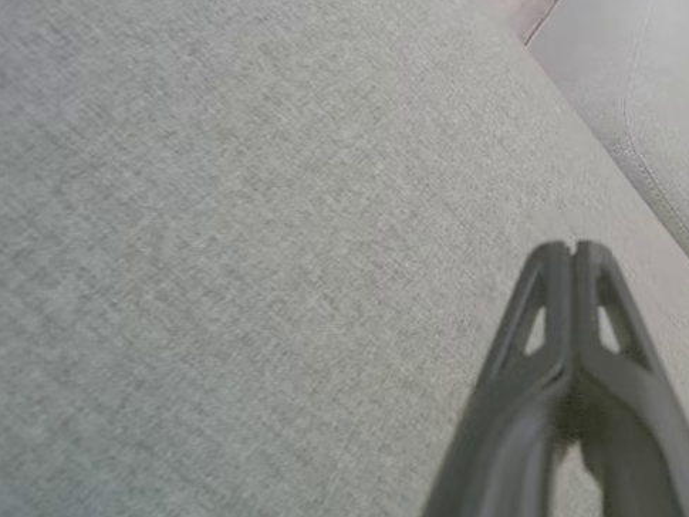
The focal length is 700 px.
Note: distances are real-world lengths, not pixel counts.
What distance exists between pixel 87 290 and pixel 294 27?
0.113 metres

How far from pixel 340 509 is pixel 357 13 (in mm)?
171

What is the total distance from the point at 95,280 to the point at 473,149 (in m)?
0.152

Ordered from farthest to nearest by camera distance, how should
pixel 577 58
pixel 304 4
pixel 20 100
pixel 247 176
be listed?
pixel 577 58 → pixel 304 4 → pixel 247 176 → pixel 20 100

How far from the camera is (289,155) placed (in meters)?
0.203

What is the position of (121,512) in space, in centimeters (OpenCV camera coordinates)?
(-3.8, 4.5, 14.4)

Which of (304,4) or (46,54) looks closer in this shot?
(46,54)

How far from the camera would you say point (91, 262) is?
15.9 centimetres

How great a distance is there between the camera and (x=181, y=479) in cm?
15.1

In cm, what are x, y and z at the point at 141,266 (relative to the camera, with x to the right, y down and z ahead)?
(-4.0, 0.1, 16.4)

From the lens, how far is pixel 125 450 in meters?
0.148

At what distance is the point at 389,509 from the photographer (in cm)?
17.5

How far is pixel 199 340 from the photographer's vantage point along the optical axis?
6.48 inches

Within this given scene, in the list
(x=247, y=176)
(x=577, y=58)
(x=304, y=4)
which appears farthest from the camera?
(x=577, y=58)

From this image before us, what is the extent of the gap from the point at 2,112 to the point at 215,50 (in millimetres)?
60

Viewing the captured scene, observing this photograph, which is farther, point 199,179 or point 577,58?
point 577,58

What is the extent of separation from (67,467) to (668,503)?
113mm

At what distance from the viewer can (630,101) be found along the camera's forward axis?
24.04 inches

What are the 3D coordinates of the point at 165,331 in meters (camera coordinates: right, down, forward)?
(-0.035, 0.015, 0.161)

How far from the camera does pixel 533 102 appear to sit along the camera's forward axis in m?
0.338

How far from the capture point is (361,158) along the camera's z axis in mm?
221

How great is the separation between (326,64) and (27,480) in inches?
5.65

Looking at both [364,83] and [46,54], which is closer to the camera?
[46,54]
